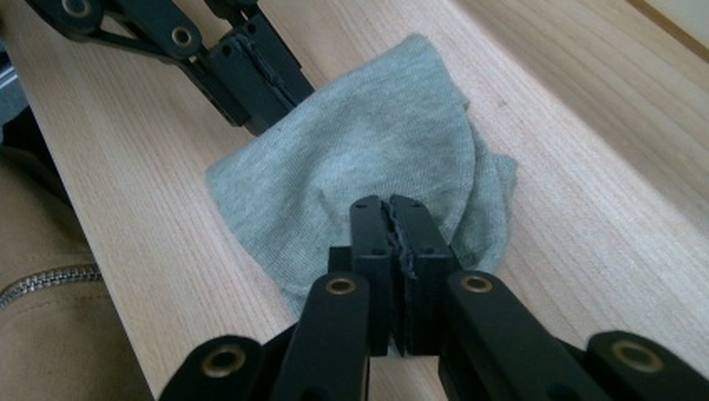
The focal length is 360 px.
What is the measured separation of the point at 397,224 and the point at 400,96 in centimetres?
3.4

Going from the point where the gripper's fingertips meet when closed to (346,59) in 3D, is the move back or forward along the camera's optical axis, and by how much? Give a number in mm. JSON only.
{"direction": "forward", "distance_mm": 32}

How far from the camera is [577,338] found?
108 millimetres

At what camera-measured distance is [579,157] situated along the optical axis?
0.394 feet

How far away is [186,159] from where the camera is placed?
0.146 meters

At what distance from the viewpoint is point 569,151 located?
0.398 feet

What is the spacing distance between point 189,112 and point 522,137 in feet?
0.427

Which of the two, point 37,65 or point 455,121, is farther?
point 37,65

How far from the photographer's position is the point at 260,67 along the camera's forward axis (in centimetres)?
11.3

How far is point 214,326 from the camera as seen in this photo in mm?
127

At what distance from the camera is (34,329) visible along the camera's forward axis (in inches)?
6.07

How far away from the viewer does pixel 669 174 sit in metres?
0.114

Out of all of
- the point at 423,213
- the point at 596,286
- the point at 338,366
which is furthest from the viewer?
the point at 596,286

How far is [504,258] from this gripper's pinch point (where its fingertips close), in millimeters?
41

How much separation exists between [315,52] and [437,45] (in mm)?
48

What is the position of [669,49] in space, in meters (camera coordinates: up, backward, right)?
(0.052, -0.124, 0.108)

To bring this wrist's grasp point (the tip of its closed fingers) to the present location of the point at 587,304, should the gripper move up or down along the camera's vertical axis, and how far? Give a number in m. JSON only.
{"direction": "down", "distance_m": 0.025}

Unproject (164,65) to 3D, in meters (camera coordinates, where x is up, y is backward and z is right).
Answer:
(0.059, -0.159, -0.083)

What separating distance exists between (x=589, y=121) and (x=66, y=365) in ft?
0.727

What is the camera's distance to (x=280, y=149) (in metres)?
0.098

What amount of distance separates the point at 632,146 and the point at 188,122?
16.4 cm

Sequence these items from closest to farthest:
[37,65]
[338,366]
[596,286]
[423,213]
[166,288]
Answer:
1. [338,366]
2. [423,213]
3. [596,286]
4. [166,288]
5. [37,65]

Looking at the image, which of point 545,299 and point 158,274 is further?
point 158,274

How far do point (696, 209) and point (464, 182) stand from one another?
7.7 centimetres

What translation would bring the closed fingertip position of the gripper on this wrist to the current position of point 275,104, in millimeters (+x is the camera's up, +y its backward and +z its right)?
(37, -3, -34)

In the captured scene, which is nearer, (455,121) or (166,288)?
(455,121)

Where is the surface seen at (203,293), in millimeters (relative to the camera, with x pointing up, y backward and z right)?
(-34, -131, -54)
